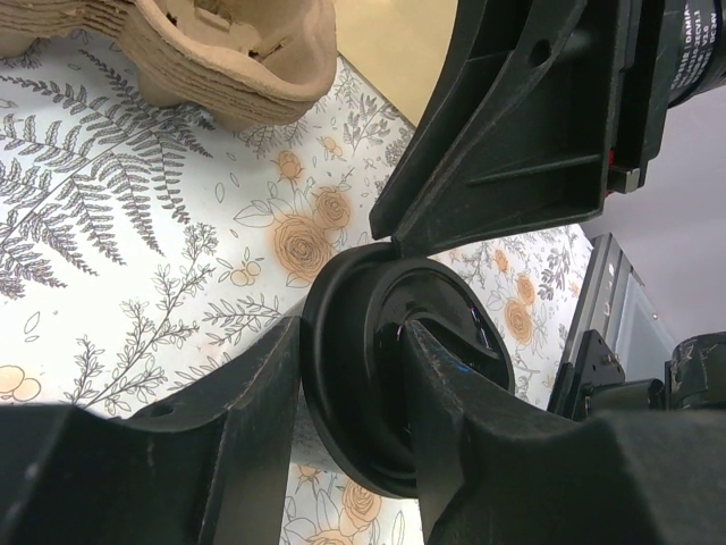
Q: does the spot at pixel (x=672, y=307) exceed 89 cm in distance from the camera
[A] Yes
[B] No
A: B
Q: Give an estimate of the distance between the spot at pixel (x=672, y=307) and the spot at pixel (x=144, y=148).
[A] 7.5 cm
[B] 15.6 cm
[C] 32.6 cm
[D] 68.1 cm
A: D
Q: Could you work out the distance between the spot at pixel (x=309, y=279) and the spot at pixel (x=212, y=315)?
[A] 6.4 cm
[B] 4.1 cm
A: A
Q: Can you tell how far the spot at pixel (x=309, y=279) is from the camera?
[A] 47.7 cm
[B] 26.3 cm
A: B
